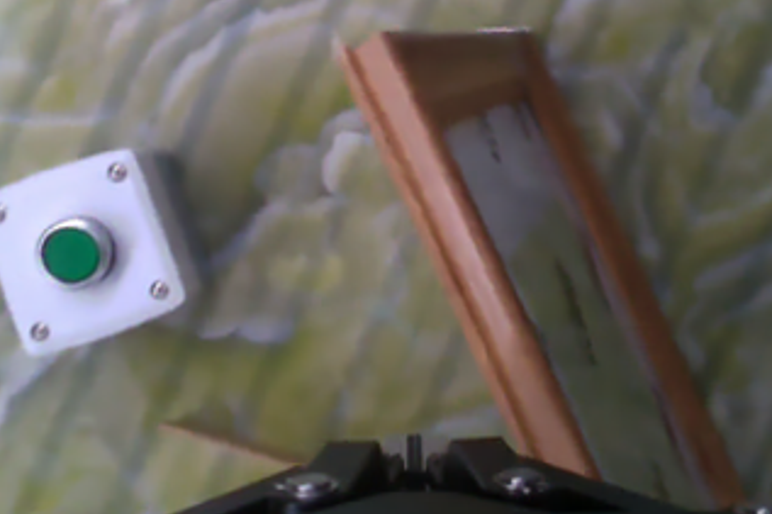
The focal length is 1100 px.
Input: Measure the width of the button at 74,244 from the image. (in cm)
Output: About 2.9 centimeters.
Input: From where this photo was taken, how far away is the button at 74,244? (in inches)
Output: Somewhere near 17.6 inches.
